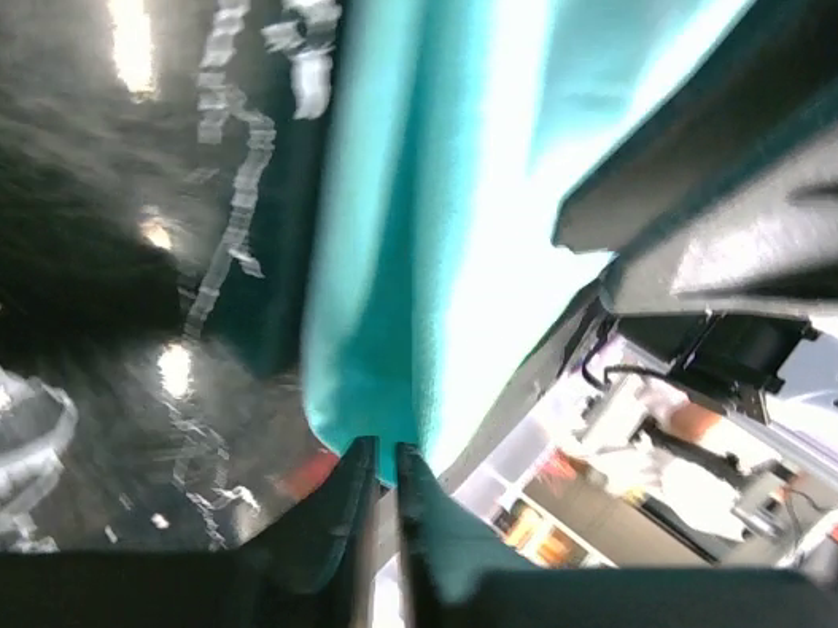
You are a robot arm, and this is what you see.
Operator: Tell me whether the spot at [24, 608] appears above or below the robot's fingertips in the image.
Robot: Below.
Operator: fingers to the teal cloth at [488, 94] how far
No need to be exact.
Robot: About 8 cm.
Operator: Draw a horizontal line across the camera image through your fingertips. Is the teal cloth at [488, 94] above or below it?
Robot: Above.
